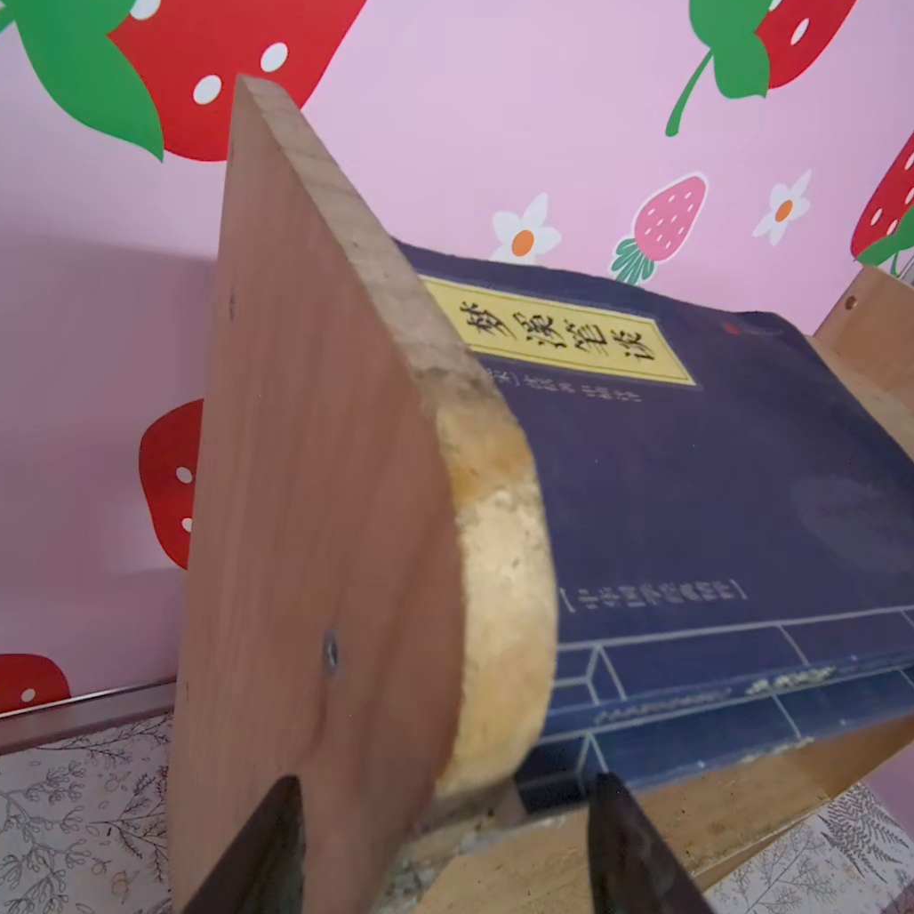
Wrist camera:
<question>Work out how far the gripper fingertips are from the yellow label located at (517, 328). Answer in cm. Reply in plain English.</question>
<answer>About 11.8 cm straight-line.</answer>
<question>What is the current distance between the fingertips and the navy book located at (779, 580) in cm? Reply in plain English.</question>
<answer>9.1 cm away.</answer>
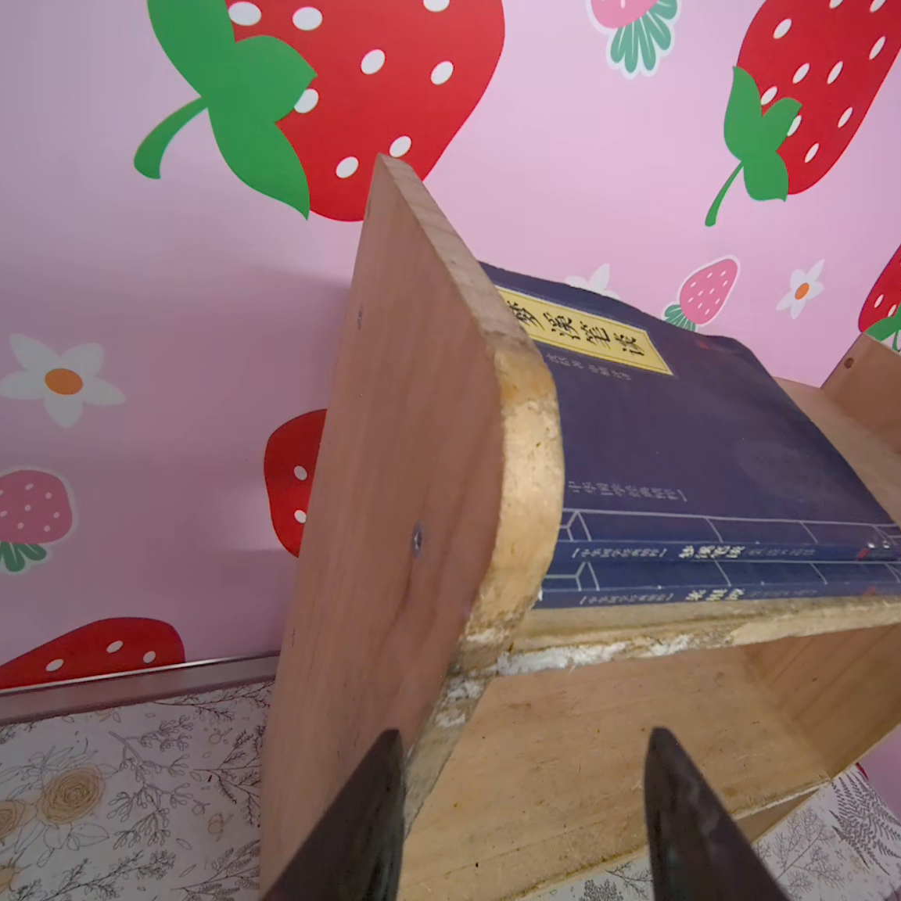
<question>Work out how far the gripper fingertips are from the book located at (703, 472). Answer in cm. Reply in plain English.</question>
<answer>About 11.7 cm straight-line.</answer>
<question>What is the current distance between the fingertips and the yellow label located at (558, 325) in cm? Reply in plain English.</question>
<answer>15.7 cm away.</answer>
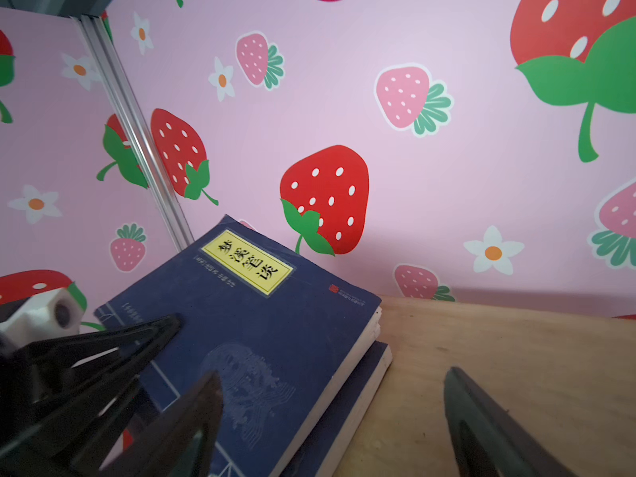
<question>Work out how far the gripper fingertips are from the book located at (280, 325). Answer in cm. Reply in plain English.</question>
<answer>About 9.8 cm straight-line.</answer>
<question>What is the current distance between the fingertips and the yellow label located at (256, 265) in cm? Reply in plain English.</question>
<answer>14.6 cm away.</answer>
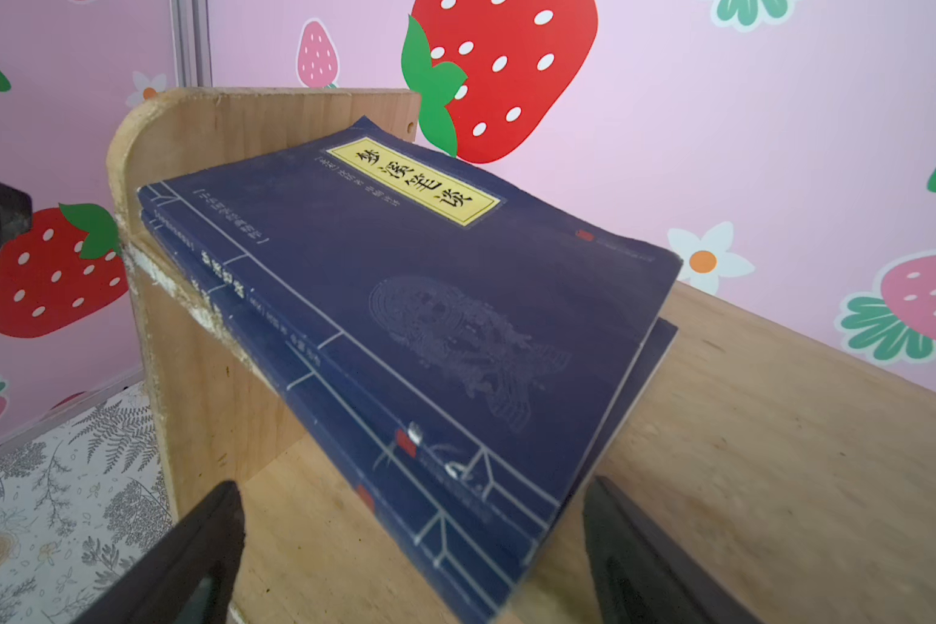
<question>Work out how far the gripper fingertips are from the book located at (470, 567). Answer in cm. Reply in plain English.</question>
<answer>About 1.9 cm straight-line.</answer>
